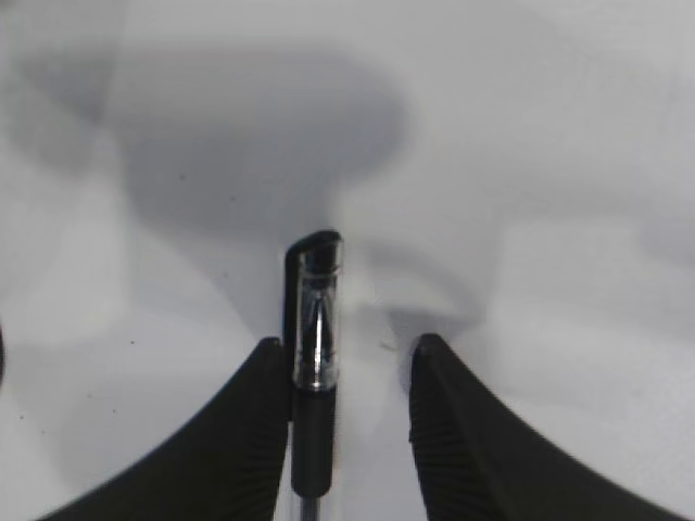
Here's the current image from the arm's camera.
closest between the spot at (374, 77) and the spot at (174, 468):
The spot at (174, 468)
the spot at (606, 397) distance from viewpoint:
11 cm
dist the spot at (606, 397) to the spot at (397, 213):
6 cm
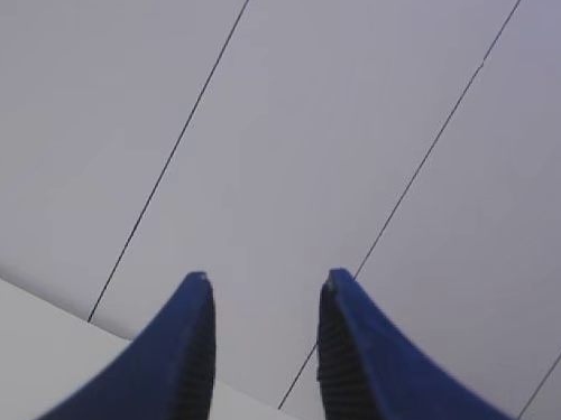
the spot at (122, 63) distance from viewpoint:
92 cm
dist the spot at (119, 202) to the spot at (34, 93):
24 cm
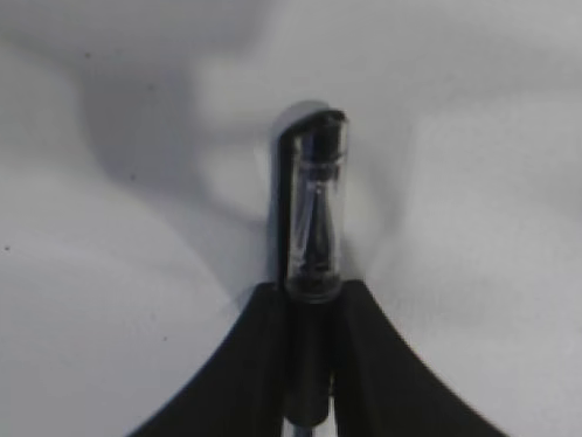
the spot at (62, 333) distance from viewpoint:
14 cm
dist the spot at (393, 202) to the spot at (386, 247):
1 cm
